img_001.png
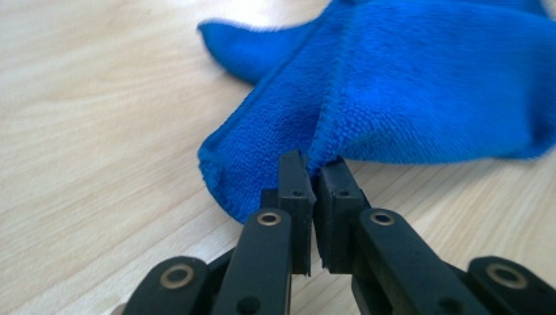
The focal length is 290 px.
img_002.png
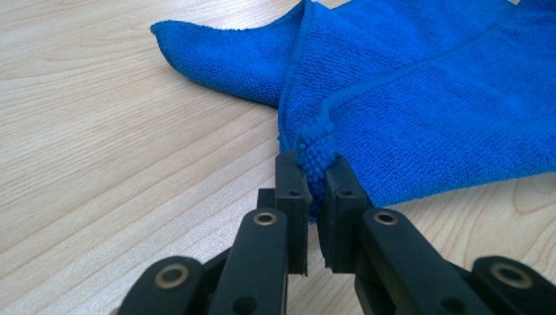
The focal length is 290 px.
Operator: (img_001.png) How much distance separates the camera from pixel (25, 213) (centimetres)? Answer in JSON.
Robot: {"estimate_cm": 13.1}
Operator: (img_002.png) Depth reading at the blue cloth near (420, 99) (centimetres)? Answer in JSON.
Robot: {"estimate_cm": 16.3}
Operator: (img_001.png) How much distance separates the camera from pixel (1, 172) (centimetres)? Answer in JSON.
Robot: {"estimate_cm": 14.0}
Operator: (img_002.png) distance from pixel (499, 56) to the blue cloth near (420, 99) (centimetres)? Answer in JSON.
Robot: {"estimate_cm": 8.8}
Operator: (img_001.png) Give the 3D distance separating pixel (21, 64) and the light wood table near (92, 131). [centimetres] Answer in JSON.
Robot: {"estimate_cm": 7.8}
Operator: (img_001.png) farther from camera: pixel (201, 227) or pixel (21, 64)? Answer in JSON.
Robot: {"estimate": "pixel (21, 64)"}
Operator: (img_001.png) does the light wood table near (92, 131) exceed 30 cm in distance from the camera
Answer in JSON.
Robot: {"estimate": false}
